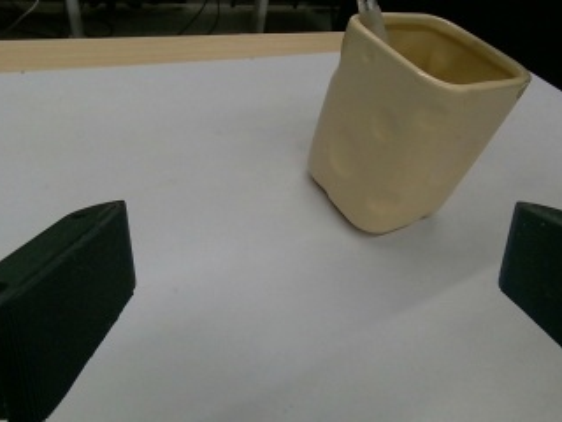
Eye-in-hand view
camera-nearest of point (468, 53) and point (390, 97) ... point (390, 97)
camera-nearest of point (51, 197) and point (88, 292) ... point (88, 292)
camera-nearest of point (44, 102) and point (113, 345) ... point (113, 345)
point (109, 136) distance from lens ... 27.0 centimeters
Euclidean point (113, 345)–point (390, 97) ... 17.7 centimeters
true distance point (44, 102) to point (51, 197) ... 9.9 centimeters
